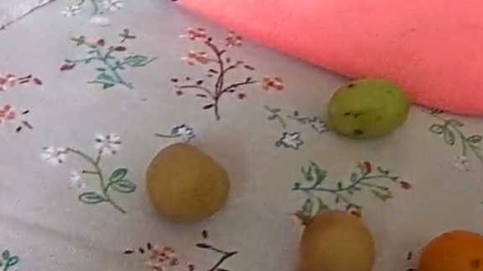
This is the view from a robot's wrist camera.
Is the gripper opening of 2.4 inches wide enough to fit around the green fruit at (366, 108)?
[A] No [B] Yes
[B]
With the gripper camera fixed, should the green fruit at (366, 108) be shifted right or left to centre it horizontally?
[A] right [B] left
[B]
